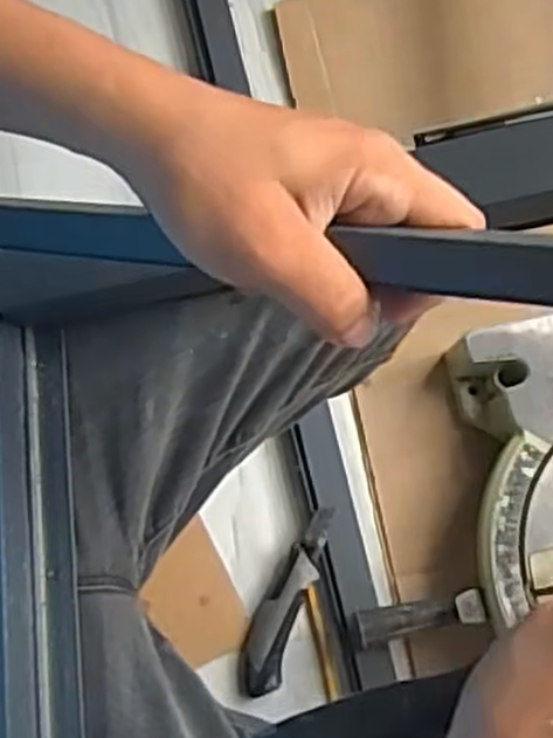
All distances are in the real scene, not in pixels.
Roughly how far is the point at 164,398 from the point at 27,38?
224 mm

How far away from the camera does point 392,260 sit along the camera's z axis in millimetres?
288

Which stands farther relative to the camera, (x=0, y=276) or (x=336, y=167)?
(x=0, y=276)

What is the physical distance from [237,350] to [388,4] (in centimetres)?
63.7

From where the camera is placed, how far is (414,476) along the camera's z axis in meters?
0.858

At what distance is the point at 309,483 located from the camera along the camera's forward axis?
83.1 cm

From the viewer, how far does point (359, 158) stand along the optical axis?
295mm

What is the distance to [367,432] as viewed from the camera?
86.8cm

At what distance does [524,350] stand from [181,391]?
1.383 ft

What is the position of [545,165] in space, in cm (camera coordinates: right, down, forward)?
(11.5, -8.8, 39.5)

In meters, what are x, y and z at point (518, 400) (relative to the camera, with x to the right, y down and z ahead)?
(0.211, 0.028, 0.805)

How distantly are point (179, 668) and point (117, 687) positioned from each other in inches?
1.77

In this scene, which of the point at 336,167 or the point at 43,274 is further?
the point at 43,274

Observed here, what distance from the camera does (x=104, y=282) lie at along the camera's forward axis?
0.434 metres

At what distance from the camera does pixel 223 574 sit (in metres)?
0.822

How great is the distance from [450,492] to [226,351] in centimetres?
42.5

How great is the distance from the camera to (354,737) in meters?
0.293

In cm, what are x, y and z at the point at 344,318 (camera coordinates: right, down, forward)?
(2.1, -1.6, 29.1)

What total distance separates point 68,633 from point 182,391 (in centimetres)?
13.9

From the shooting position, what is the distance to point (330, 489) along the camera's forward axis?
82.1 centimetres
